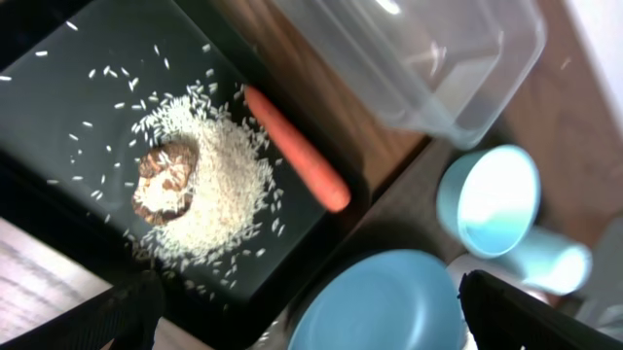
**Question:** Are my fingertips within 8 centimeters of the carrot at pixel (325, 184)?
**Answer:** No

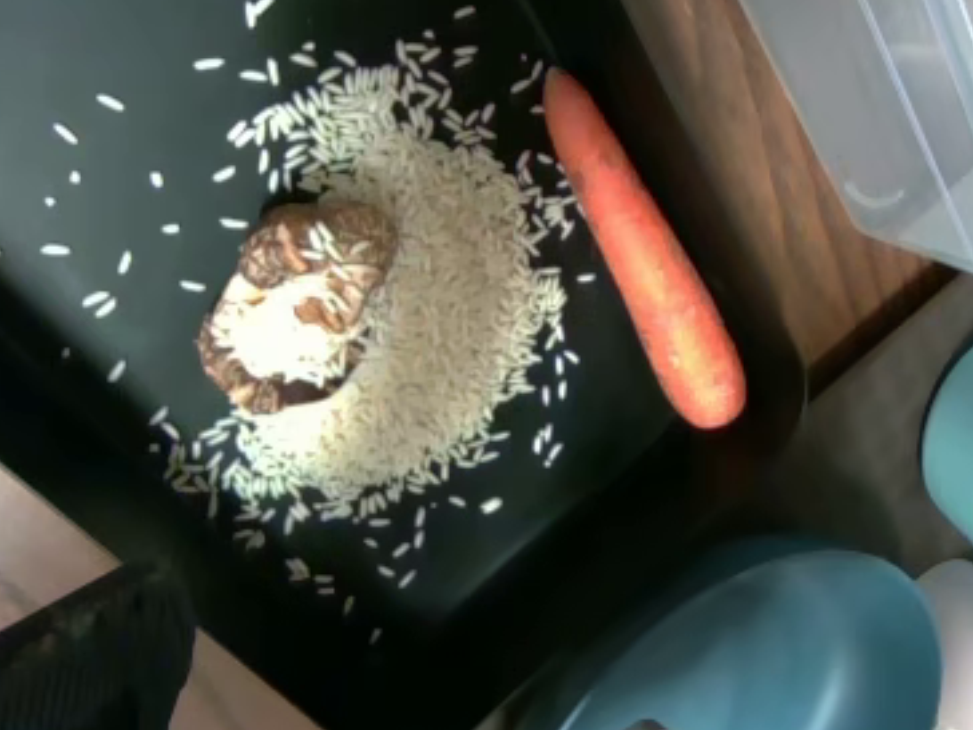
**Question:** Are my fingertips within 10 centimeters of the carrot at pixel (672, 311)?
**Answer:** No

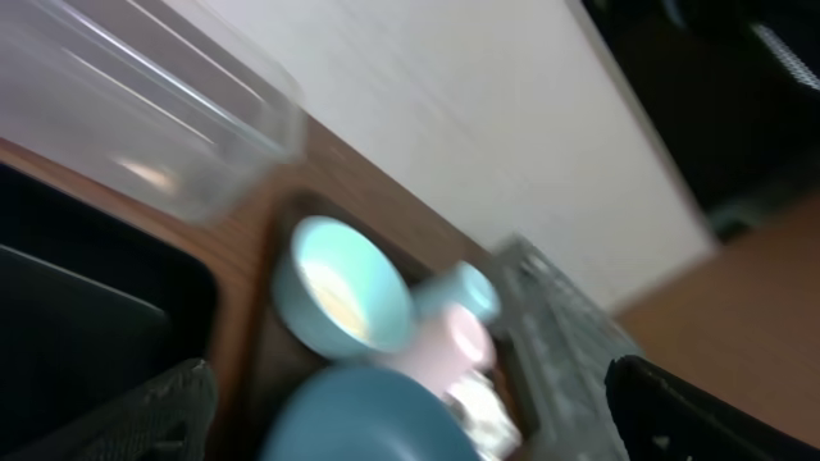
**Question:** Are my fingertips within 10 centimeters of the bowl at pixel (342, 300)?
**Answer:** No

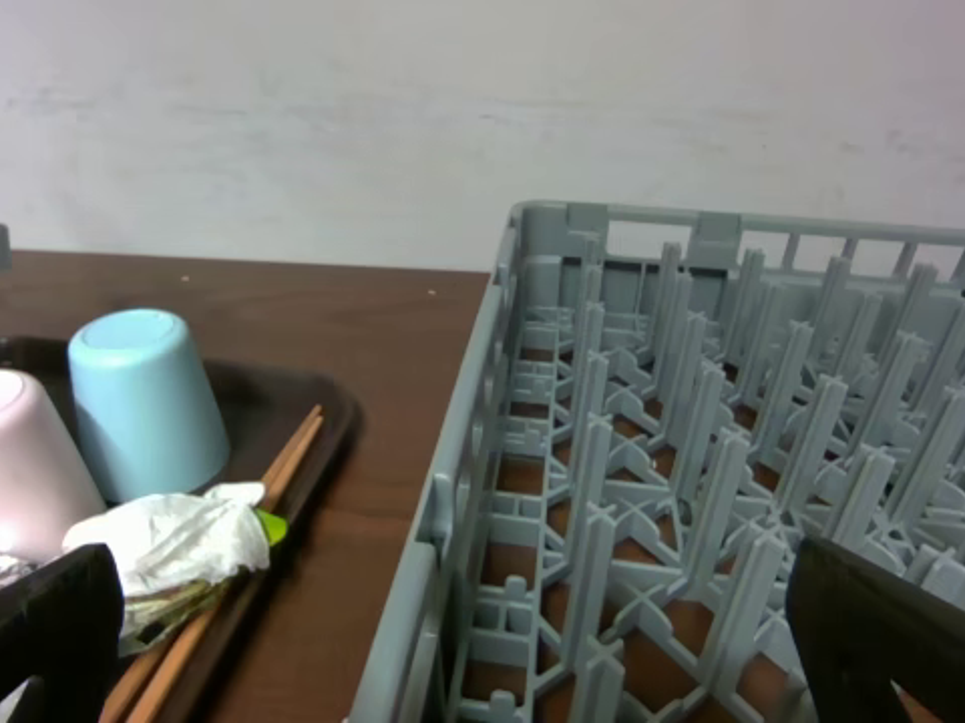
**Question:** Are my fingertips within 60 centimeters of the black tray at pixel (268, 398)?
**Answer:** Yes

